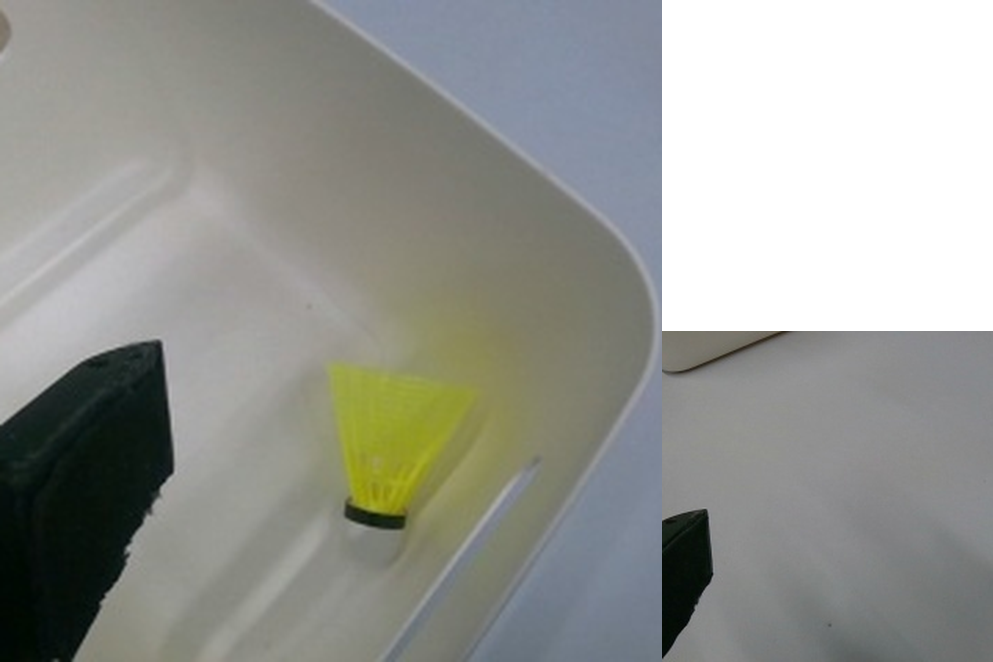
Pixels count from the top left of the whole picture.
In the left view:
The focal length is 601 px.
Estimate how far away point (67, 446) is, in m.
0.067
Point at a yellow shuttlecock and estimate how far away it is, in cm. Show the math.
Pixel: (396, 446)
Opposite edges: (376, 514), (402, 377)
Apparent size = sqrt((402 - 376)**2 + (514 - 377)**2) = 139 px
Real size ~ 5.8 cm
Distance from the camera = focal length * real size / apparent size = 601 * 5.8 / 139 = 25.1 cm
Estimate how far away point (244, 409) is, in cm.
27.8
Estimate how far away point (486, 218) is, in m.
0.192
